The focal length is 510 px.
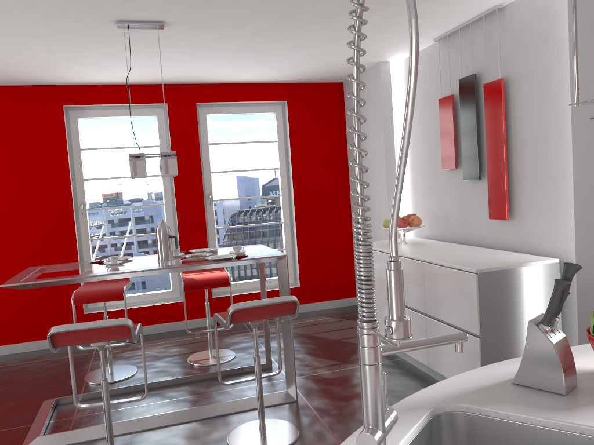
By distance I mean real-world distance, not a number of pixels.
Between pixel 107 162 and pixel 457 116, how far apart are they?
3.48 m

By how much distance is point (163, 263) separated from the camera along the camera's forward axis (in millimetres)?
3385

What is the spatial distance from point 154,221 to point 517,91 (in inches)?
147

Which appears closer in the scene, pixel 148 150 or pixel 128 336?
pixel 128 336

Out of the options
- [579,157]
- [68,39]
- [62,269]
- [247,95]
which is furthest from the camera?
[247,95]

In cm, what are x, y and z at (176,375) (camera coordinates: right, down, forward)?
(-97, 123, 413)

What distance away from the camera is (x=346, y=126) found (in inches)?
234

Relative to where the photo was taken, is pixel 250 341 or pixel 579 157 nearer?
pixel 579 157

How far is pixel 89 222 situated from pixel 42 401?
6.72 ft

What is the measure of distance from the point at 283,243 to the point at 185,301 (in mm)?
1264

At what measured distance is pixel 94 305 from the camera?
5.36 metres

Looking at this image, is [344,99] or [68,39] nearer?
[68,39]

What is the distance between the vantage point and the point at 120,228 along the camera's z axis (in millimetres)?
5411

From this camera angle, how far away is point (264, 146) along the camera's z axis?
5.81 m

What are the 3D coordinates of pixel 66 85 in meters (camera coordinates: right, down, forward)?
(-2.28, -1.35, 5.08)

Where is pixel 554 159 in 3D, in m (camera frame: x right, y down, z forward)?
(1.64, -0.40, 3.28)

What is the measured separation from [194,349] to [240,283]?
1.15 metres

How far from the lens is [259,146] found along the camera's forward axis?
579 cm

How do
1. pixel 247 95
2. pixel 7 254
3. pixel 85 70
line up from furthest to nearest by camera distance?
1. pixel 247 95
2. pixel 7 254
3. pixel 85 70

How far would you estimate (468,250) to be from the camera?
3.86 meters

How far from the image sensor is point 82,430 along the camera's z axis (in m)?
3.15

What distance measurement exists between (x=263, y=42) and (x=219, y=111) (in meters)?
1.68

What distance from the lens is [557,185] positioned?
3277 mm
